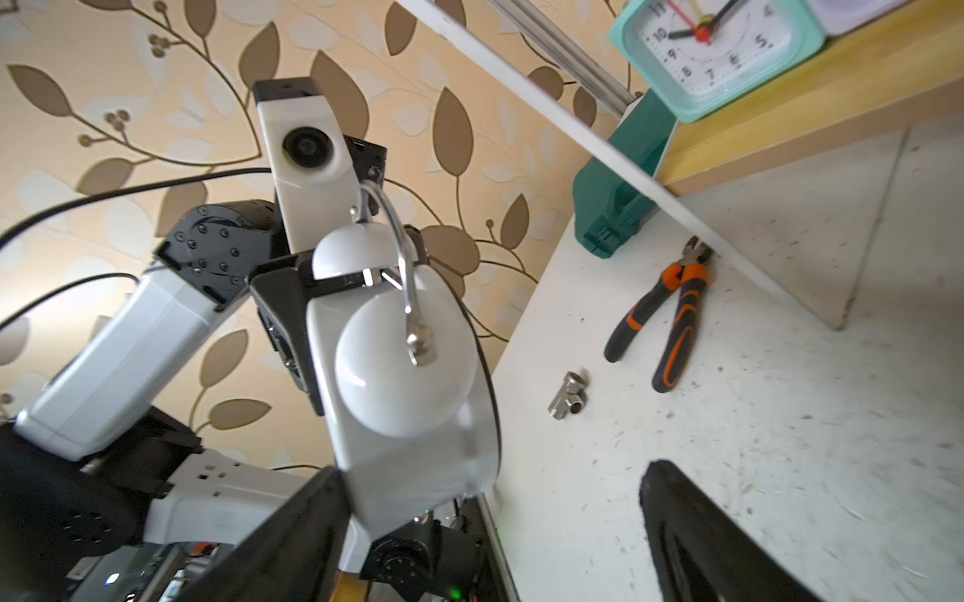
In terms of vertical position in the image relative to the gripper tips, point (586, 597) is further down.
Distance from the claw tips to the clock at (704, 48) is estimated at 178 millimeters.
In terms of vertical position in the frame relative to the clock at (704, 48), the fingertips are further down.
